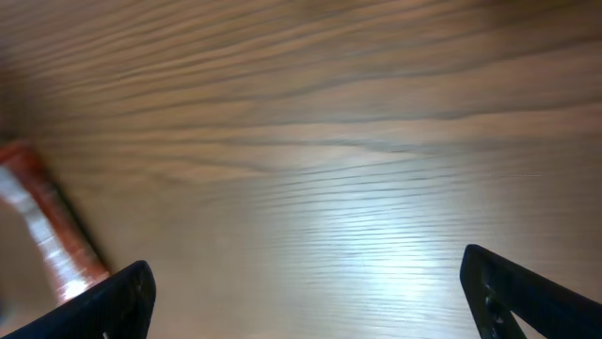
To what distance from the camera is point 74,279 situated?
29.3 centimetres

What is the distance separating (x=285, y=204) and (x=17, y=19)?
246 mm

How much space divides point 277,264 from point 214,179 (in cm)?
8.5

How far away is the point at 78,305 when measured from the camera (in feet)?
0.221

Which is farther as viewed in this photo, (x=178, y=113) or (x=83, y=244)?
(x=83, y=244)

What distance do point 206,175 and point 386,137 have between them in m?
0.136

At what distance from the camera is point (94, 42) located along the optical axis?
8.60 inches

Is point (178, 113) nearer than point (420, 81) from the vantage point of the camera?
No

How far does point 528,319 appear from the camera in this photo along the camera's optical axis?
0.066 metres

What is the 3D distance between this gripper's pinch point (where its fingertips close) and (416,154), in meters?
0.123

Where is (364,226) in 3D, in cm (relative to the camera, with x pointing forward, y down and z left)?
(21.3, 4.1, -4.6)

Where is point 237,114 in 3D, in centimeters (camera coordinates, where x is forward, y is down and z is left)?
(20.8, -3.7, 4.1)

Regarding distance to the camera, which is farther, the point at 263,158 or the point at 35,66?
the point at 35,66

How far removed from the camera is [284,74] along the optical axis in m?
0.189

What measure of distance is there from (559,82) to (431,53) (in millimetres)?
63

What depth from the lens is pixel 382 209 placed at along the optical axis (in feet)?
0.671

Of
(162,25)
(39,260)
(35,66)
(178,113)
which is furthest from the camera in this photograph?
(39,260)

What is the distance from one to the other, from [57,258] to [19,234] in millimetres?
104

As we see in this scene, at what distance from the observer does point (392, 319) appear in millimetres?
237

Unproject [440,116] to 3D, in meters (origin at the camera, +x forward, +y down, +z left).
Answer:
(0.173, -0.030, -0.081)

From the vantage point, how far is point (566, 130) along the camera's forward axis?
6.24 inches

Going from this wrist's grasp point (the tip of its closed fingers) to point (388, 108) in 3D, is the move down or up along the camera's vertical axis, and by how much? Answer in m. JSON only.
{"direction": "up", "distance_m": 0.070}

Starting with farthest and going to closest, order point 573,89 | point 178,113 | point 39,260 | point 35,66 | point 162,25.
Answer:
point 39,260, point 35,66, point 178,113, point 162,25, point 573,89

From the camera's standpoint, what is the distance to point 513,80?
157 millimetres

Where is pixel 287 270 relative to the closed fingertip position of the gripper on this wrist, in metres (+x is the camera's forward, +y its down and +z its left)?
(0.153, 0.048, 0.009)

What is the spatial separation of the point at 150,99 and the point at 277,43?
0.107 metres

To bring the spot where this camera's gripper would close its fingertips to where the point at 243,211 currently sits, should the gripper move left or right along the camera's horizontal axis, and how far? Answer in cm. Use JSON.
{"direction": "left", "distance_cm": 4.3}
